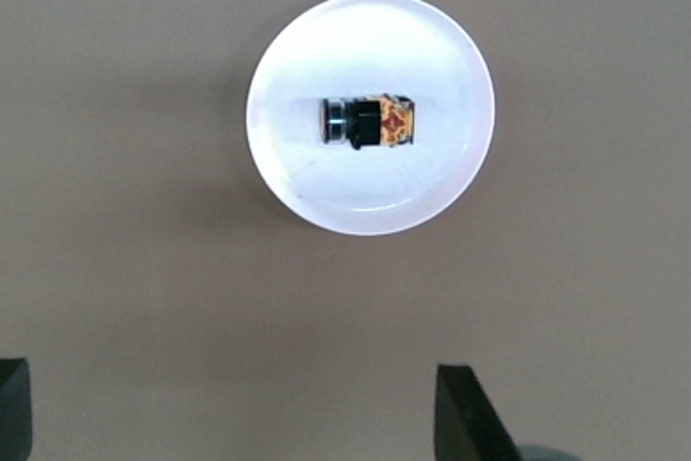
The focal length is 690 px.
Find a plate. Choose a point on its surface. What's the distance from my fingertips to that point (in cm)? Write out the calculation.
Where the fingertips would meet: at (239, 381), depth ~ 16.4 cm
Plate: at (361, 45), depth ~ 52.0 cm
Forward = object depth - fingertip depth = 52.0 - 16.4 = 35.6 cm
Right of the fingertips ~ 6.9 cm
Down from the fingertips ~ -12.3 cm
Distance = sqrt(forward**2 + right**2 + down**2) = sqrt(35.6**2 + 6.9**2 + (-12.3)**2) = 38.3 cm
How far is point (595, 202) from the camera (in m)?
0.554
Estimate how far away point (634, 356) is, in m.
0.584
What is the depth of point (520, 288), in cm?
56.8
